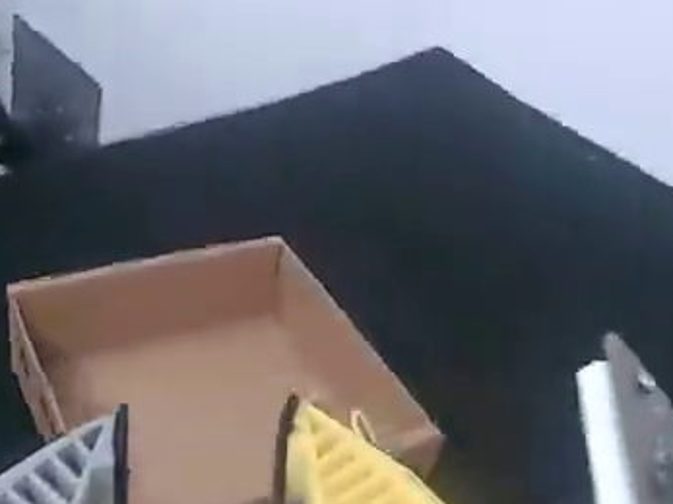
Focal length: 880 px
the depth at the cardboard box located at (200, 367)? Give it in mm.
485 millimeters
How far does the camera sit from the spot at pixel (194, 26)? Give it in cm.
99.0 centimeters
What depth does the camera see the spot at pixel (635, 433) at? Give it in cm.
13.4 centimeters
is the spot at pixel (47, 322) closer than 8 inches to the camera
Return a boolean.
False
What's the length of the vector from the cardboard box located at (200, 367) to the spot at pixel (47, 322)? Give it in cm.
9.0 centimeters
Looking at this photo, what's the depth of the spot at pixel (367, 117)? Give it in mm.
739 millimeters
